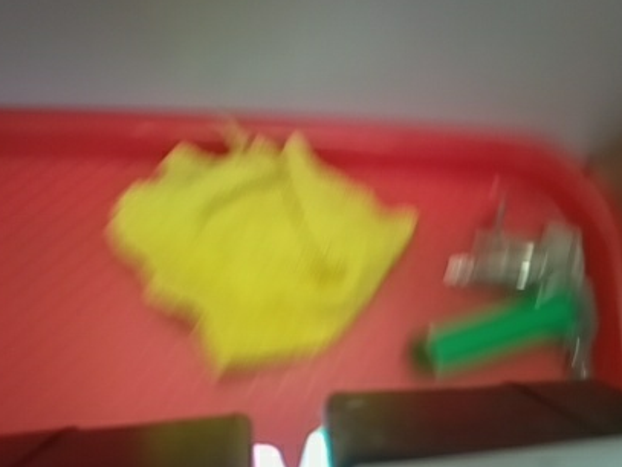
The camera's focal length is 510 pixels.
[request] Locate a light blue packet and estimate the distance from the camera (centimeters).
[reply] I don't see any light blue packet in this image.
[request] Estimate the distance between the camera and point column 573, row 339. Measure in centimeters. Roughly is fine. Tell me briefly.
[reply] Roughly 24 cm.
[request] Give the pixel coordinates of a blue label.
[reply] This image doesn't seem to have a blue label in it.
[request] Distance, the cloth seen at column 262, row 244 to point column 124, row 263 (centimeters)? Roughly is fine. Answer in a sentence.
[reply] That's roughly 7 cm.
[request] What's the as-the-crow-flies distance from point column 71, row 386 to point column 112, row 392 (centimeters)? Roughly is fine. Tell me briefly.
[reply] approx 2 cm
